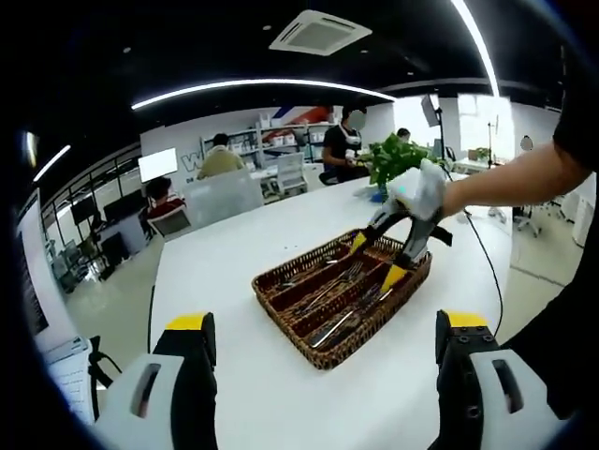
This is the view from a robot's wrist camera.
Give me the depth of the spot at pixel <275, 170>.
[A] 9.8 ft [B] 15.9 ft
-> A
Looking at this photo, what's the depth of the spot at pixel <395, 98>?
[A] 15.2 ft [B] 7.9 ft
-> A
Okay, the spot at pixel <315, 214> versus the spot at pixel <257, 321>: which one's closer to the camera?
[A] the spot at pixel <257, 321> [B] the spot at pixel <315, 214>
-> A
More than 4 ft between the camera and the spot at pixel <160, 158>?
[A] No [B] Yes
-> B
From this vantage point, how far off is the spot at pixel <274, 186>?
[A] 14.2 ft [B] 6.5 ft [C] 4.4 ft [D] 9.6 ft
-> D
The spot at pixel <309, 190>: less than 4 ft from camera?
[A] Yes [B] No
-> B
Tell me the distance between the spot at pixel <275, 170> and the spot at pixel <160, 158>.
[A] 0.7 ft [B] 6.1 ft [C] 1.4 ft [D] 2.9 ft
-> B
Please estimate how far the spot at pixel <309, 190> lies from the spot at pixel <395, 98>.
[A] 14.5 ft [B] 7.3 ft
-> A
